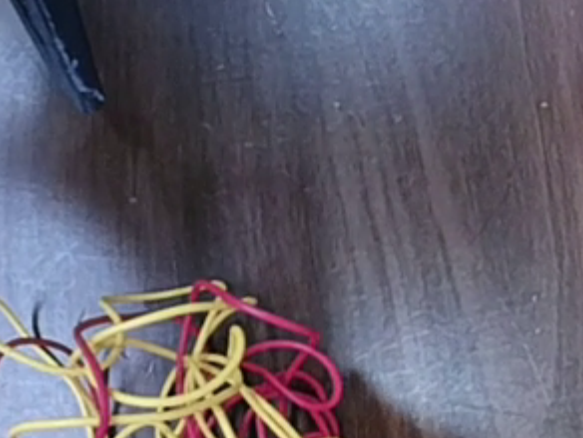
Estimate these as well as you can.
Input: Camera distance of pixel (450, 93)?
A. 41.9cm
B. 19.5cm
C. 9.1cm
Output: B
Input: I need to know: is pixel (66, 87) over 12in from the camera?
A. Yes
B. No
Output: B
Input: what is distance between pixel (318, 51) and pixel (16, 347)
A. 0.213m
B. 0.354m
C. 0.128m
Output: C
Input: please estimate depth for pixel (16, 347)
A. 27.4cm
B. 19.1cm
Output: B
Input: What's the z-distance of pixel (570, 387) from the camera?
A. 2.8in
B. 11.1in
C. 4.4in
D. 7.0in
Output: D
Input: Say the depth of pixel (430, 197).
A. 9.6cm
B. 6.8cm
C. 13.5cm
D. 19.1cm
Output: D
